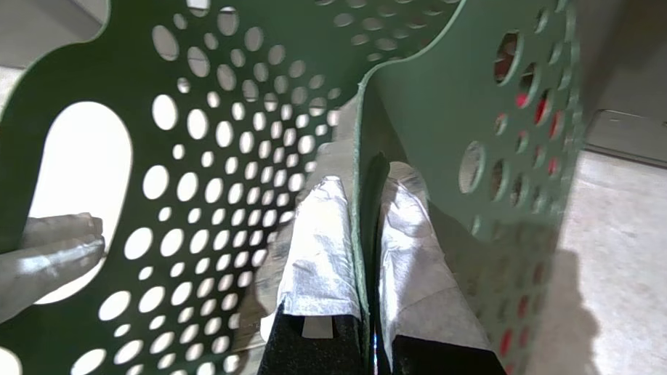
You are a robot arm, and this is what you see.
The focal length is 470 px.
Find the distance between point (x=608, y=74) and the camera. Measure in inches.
I'd estimate 20.3 in.
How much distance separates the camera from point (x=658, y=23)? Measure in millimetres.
Roughly 440 mm from the viewpoint.
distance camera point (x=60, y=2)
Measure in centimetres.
81.1 cm.
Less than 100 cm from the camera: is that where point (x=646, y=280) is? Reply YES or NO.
YES
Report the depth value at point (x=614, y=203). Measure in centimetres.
Approximately 64.4 cm.
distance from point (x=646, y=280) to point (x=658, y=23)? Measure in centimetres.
Estimated: 32.4 cm.
